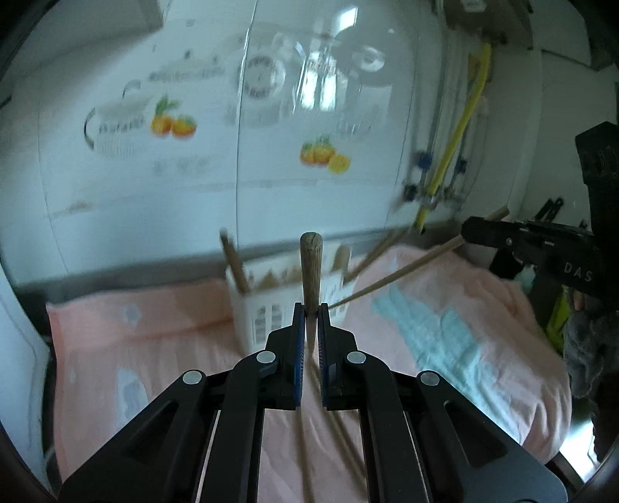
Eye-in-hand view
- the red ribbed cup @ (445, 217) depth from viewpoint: Not in this picture.
